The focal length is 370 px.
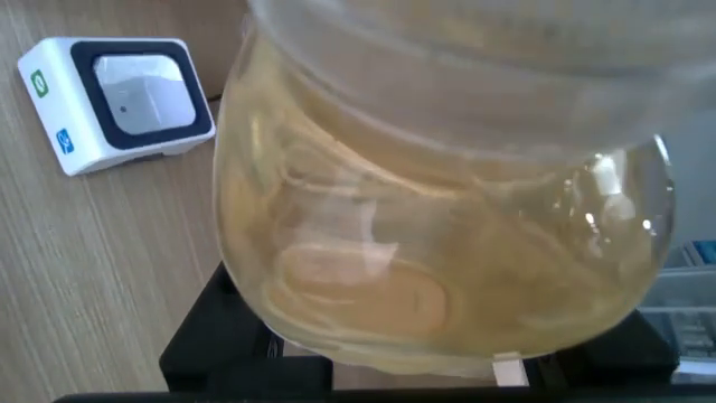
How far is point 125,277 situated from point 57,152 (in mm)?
118

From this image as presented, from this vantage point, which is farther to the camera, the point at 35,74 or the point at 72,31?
the point at 72,31

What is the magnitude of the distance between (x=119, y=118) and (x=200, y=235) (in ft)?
0.49

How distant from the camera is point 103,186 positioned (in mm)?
324

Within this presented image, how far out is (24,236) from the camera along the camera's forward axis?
10.81 inches

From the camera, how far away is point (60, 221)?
29.4 cm

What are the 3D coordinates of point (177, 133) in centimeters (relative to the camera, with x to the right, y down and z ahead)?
(-15.7, -5.8, 32.0)

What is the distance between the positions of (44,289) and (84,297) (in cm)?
2.8

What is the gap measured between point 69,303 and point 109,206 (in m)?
0.09

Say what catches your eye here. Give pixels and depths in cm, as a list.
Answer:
- scanner (118, 101): 28.9 cm

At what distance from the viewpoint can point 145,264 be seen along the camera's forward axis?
343 millimetres

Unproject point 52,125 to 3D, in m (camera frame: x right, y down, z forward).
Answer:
(-0.239, -0.058, 0.286)

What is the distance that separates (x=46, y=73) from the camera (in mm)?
271

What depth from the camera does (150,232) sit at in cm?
35.2

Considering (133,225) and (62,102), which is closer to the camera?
(62,102)

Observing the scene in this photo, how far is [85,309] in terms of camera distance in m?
0.30

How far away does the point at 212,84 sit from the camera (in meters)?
0.43
